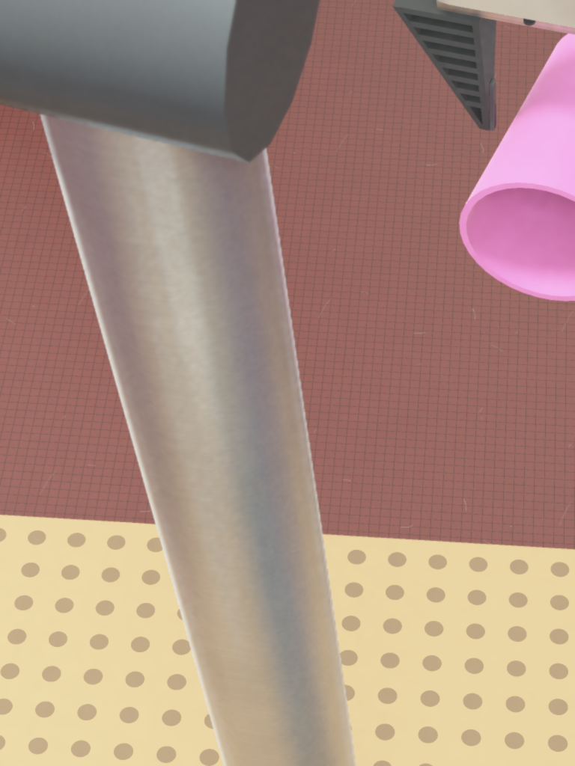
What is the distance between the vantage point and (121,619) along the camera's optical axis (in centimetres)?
125.4

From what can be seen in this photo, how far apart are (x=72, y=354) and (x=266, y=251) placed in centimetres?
201.9

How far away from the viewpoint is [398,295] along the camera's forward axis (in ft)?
8.217

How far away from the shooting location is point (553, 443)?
7.749 ft

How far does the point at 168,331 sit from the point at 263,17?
93mm

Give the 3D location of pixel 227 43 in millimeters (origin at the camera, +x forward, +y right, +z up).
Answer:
(361, -9, 54)

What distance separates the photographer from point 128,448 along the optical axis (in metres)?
2.368

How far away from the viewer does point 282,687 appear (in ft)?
1.990

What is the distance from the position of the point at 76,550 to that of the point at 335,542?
14.6 centimetres

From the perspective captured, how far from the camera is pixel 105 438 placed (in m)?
2.377

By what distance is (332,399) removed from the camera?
7.898 feet

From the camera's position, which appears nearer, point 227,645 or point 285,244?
point 227,645

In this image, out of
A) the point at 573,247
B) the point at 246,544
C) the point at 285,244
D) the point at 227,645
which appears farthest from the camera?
the point at 285,244

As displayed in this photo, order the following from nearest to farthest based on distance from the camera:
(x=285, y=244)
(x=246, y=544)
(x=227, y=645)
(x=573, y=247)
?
(x=246, y=544), (x=227, y=645), (x=573, y=247), (x=285, y=244)

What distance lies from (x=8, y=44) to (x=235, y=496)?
0.536 feet

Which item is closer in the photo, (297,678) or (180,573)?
(180,573)

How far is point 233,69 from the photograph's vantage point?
0.368 meters

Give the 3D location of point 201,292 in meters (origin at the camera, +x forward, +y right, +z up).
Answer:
(0.442, -0.017, 0.017)

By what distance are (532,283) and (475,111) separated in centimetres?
7.8

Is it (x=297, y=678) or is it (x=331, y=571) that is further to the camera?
(x=331, y=571)

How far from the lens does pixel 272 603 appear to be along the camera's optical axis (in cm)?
56.3

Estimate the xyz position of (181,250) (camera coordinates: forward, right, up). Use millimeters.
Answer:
(428, -20, 25)

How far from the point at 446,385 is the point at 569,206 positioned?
56.00 inches
